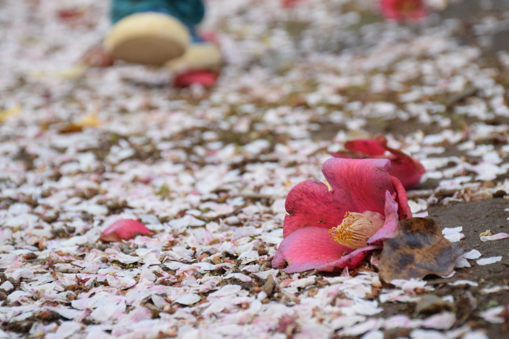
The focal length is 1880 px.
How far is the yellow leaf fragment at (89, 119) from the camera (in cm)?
142.2
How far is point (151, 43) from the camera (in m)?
1.591
